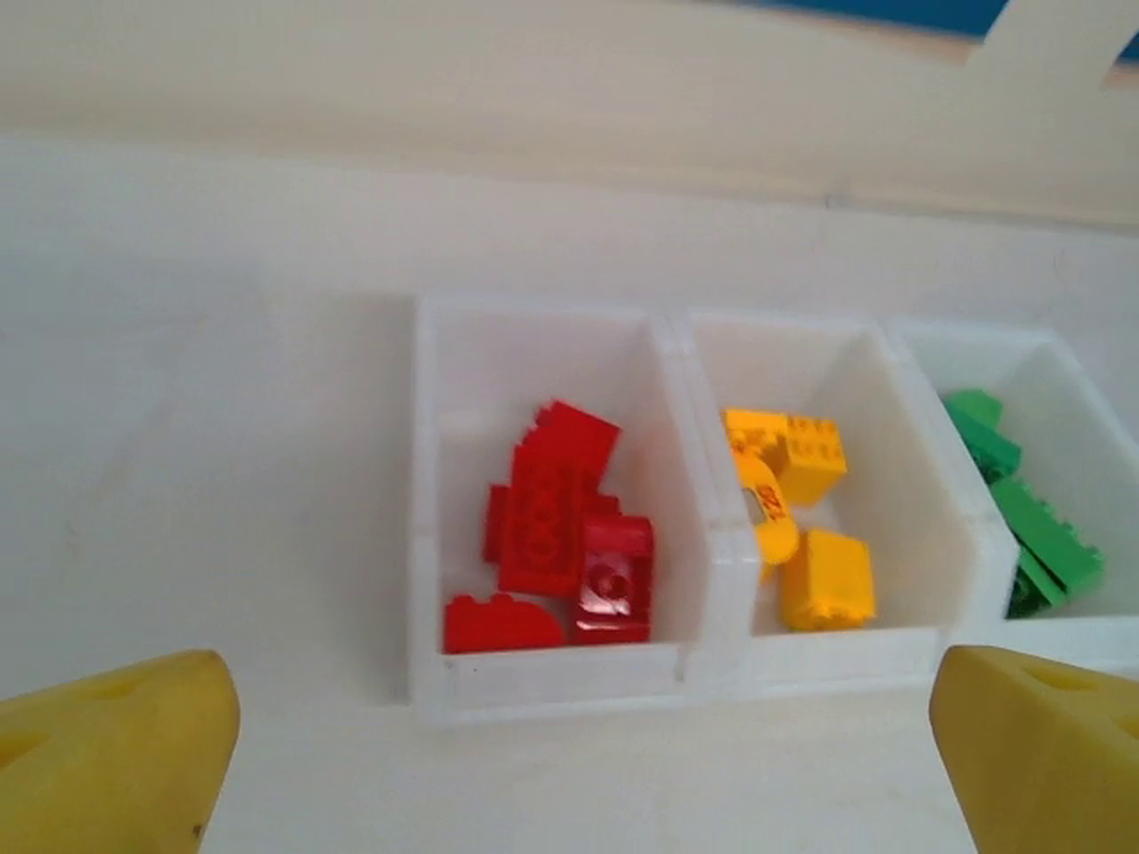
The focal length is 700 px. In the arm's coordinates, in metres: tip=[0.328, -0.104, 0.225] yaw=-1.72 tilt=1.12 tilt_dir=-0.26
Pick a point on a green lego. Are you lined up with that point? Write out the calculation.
Green lego: at (1054, 543)
Going straight down, the gripper lands: below the image
Gap right in the image ≈ 0.290 m
Gap up in the image ≈ 0.143 m
Image right, in the arm's axes = (cos(yaw), sin(yaw)) = (cos(-1.72), sin(-1.72)) = (-0.149, -0.989)
Image up, in the arm's axes = (-sin(yaw), cos(yaw)) = (0.989, -0.149)
Move = gap right × image right + gap up × image up = 0.290 × (-0.149, -0.989) + 0.143 × (0.989, -0.149) = (0.098, -0.308) m
Goal = tip + move = (0.328, -0.104) + (0.098, -0.308) = (0.426, -0.412) m
Distance to move = √(0.098² + (-0.308)²) = 0.323 m
Lined up (within 0.02 m)? 0.323 ≥ 0.02, so no
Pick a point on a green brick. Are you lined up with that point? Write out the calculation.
Green brick: at (993, 454)
Going straight down, the gripper lands: below the image
Gap right in the image ≈ 0.279 m
Gap up in the image ≈ 0.199 m
Image right, in the arm's axes = (cos(yaw), sin(yaw)) = (cos(-1.72), sin(-1.72)) = (-0.149, -0.989)
Image up, in the arm's axes = (-sin(yaw), cos(yaw)) = (0.989, -0.149)
Move = gap right × image right + gap up × image up = 0.279 × (-0.149, -0.989) + 0.199 × (0.989, -0.149) = (0.155, -0.306) m
Goal = tip + move = (0.328, -0.104) + (0.155, -0.306) = (0.483, -0.410) m
Distance to move = √(0.155² + (-0.306)²) = 0.343 m
Lined up (within 0.02 m)? 0.343 ≥ 0.02, so no
